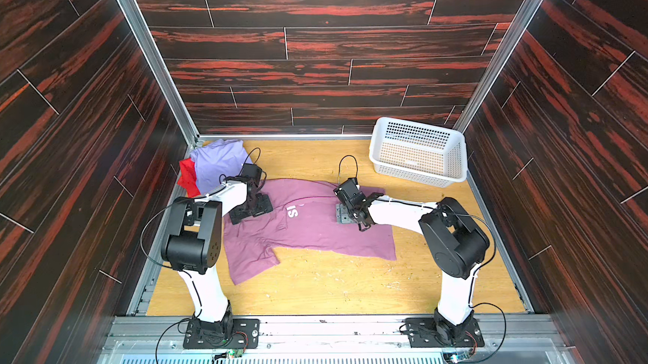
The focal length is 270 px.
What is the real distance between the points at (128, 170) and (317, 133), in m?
0.752
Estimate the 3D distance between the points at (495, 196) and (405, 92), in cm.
50.8
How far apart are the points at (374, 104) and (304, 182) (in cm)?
42.8
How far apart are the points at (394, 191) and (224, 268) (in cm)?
66.0
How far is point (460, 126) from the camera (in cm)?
118.2
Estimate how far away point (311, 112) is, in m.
1.170
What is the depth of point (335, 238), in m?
0.920
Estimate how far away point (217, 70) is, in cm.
99.0
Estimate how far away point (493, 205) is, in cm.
100.8
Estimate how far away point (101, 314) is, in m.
0.724
